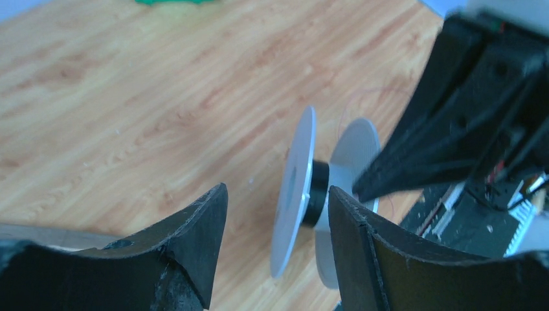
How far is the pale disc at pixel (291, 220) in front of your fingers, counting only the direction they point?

About 29 mm

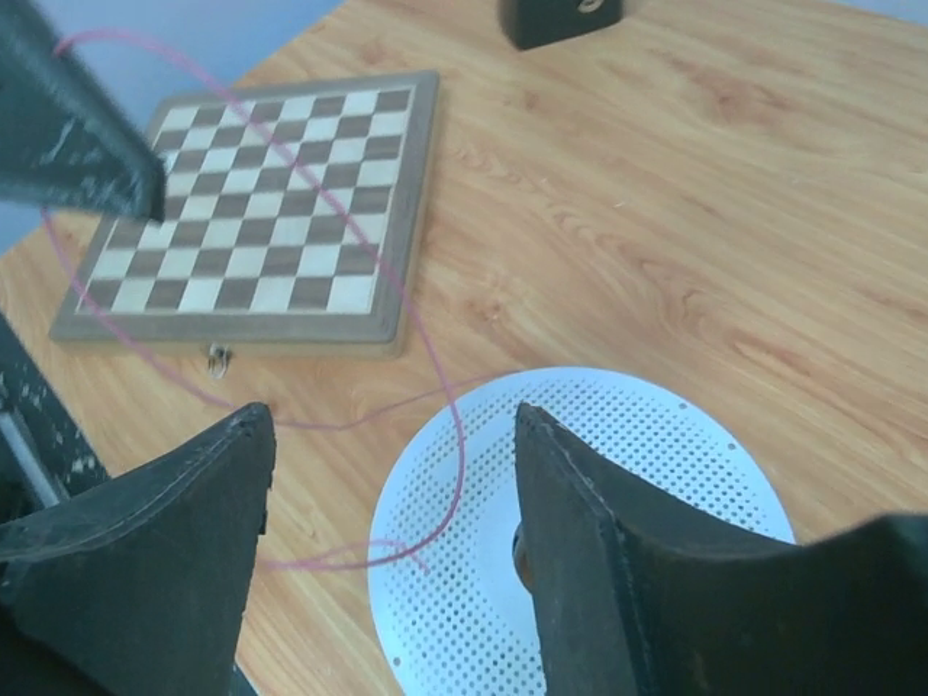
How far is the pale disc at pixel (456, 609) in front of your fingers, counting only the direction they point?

About 9 mm

